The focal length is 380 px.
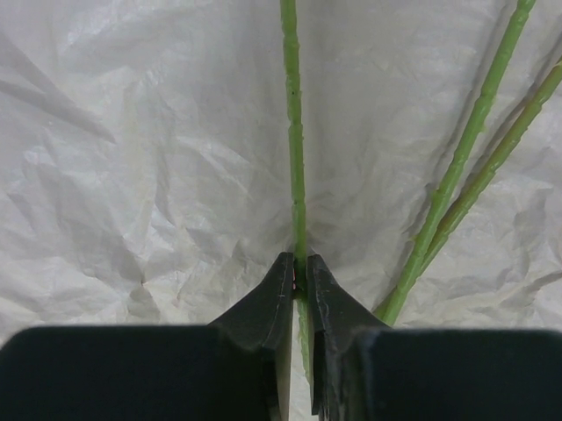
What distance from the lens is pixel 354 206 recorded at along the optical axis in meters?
0.14

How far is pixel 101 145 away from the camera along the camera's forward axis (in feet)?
0.45

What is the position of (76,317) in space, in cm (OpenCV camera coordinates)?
(-7.5, 3.9, 14.3)

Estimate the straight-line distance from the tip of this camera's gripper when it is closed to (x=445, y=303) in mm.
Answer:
62

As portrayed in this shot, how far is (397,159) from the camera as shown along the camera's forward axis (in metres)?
0.14

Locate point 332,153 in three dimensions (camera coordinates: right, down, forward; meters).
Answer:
(0.019, -0.021, 0.136)

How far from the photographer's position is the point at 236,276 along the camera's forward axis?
148mm

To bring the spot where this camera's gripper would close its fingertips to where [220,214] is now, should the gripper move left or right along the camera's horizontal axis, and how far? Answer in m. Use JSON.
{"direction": "left", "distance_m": 0.030}

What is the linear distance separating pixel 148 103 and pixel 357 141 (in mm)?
74

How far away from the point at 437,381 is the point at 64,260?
14.3cm

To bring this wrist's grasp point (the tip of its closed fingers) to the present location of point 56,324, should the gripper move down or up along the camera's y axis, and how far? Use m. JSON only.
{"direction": "down", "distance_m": 0.022}

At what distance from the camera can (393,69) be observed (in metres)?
0.13

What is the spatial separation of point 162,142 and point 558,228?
0.15 m

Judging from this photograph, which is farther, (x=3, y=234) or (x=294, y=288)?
(x=3, y=234)

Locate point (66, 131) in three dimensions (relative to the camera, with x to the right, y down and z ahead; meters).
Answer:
(-0.074, -0.028, 0.136)

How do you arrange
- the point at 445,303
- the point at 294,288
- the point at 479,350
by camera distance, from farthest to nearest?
the point at 445,303, the point at 294,288, the point at 479,350

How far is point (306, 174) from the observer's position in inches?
5.42

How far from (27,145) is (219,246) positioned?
7.4 centimetres

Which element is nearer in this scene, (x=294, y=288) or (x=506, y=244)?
(x=294, y=288)

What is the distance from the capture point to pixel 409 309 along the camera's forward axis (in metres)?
0.15

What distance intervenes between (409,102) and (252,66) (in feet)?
0.18

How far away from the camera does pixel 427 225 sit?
5.46 inches

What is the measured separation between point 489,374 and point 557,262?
136 millimetres

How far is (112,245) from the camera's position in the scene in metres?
0.14

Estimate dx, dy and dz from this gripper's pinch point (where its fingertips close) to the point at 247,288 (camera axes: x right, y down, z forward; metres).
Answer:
(-0.021, 0.010, 0.001)

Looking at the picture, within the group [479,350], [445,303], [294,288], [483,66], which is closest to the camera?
[479,350]

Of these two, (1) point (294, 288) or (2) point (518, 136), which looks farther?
(2) point (518, 136)
